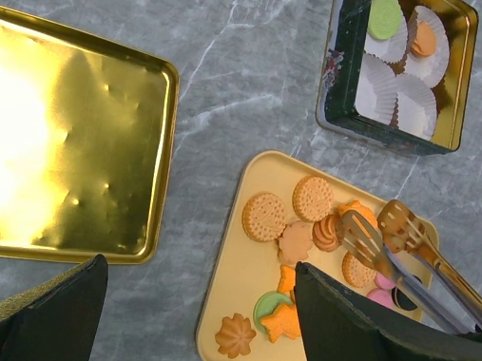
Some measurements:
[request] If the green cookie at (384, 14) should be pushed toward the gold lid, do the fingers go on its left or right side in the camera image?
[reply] Right.
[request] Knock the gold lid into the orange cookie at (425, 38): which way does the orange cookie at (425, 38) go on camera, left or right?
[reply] Right.
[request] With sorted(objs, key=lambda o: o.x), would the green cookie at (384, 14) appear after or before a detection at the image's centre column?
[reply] After.
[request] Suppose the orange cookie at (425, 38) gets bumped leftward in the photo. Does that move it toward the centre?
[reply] Yes.
